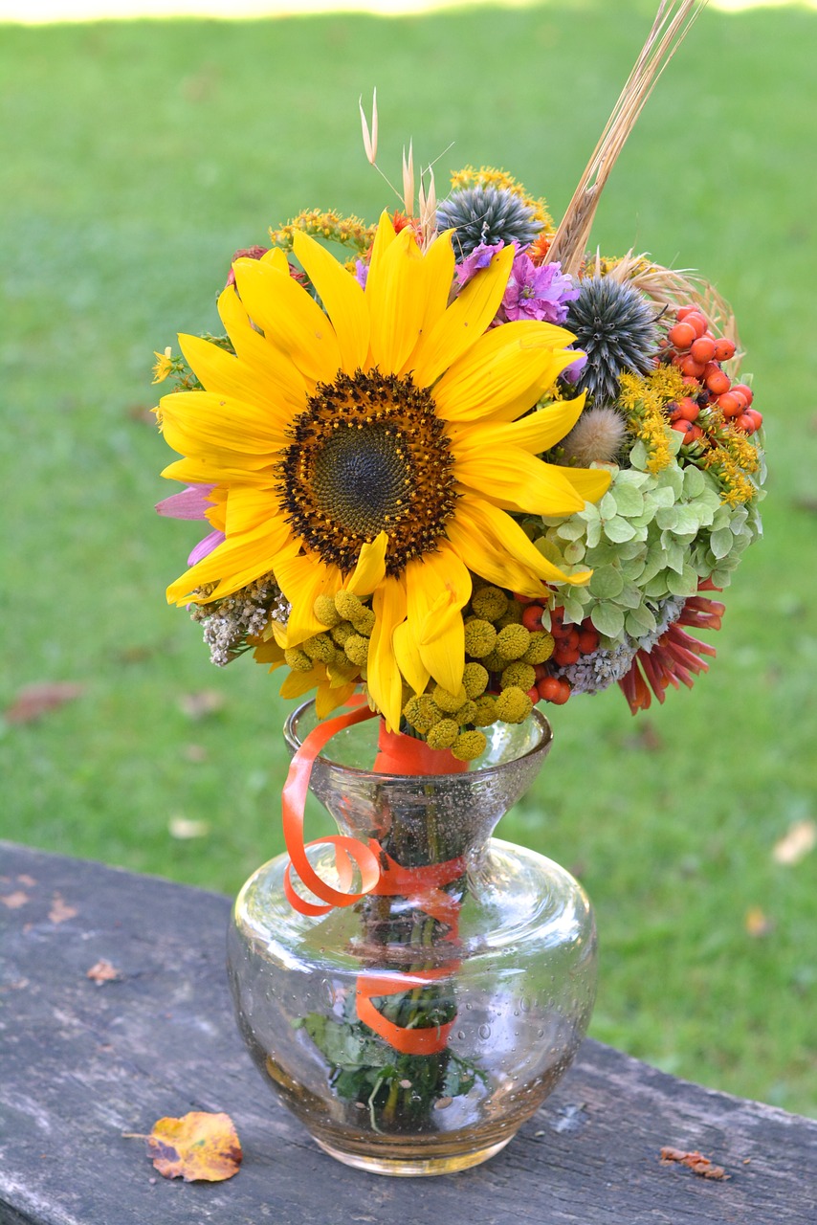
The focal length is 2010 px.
<question>Quick check: width of the large yellow sunflower @ (375, 447)? No need to be exact. Tell me briefly.</question>
<answer>The width of the large yellow sunflower @ (375, 447) is 18 cm.</answer>
<question>Ignore everything else; how wide is the sunflower dark center @ (367, 471)? No need to be exact. Answer in a sentence.</question>
<answer>The real-world width of the sunflower dark center @ (367, 471) is close to 8 cm.</answer>
<question>Width of the yellow petal @ (439, 612) please. No need to be exact. Tell me briefly.</question>
<answer>Width-wise, the yellow petal @ (439, 612) comes in at 2 cm.</answer>
<question>the round glass vase @ (415, 963) broader than 20 cm
True or false?</question>
<answer>false</answer>
<question>what length is the vase rim @ (384, 777)
No need to be exact. Answer in a sentence.</question>
<answer>The estimate for the length of the vase rim @ (384, 777) is 11 cm.</answer>
<question>What's the as-the-crow-flies distance from the vase rim @ (384, 777) to the round glass vase @ (415, 963)? No need to be exact. Answer in a sentence.</question>
<answer>Taking depth into account, the vase rim @ (384, 777) and the round glass vase @ (415, 963) are 8 cm apart.</answer>
